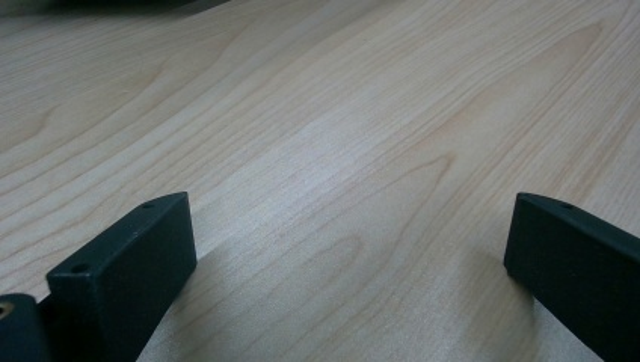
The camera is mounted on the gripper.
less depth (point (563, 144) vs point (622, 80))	Point (563, 144).
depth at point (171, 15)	14 centimetres.
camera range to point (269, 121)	11 centimetres.
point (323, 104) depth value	11 centimetres.
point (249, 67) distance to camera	12 centimetres.
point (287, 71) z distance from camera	12 centimetres.
